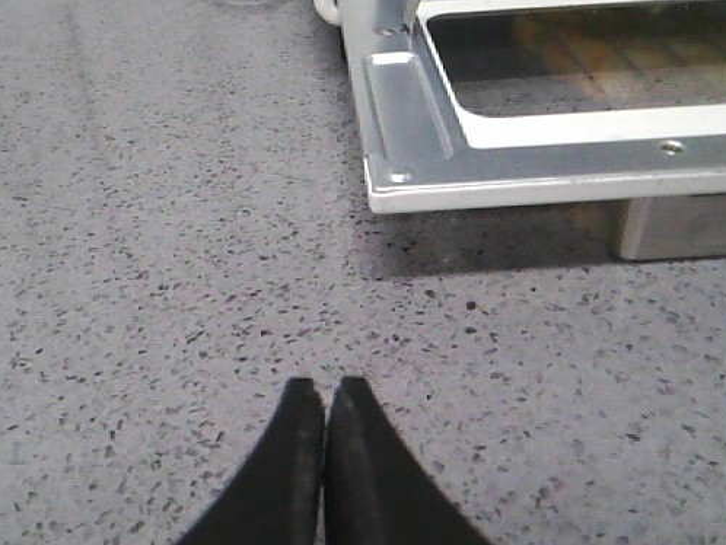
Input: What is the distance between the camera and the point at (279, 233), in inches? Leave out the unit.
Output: 9.3
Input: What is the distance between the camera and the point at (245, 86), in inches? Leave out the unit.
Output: 13.1
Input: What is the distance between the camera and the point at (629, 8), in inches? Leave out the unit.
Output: 12.2
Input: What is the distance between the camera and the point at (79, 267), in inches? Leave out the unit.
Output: 9.0
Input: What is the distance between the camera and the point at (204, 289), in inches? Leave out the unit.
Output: 8.5
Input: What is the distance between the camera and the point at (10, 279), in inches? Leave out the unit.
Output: 8.8
